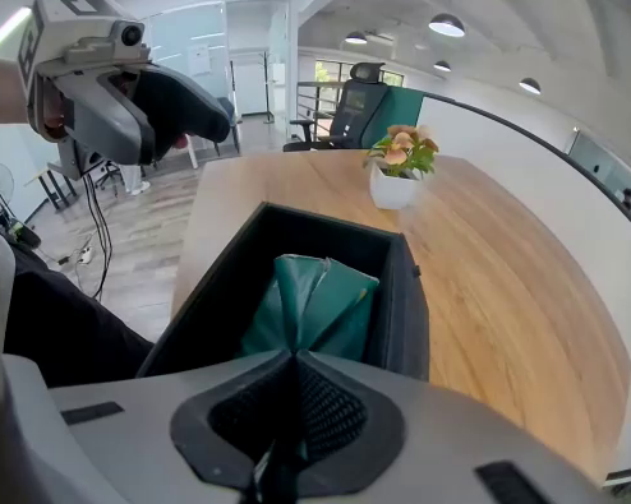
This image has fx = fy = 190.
(1) Is the gap between the camera and the black box located at <408, 305> smaller than 5 cm?
Solution: no
(2) Depth order question: does the green tissue pack located at <319, 292> come after the spot at pixel <224, 160> going away from the camera?
Solution: no
(3) The spot at pixel <376, 175> is how far from the camera?
Solution: ~31.8 cm
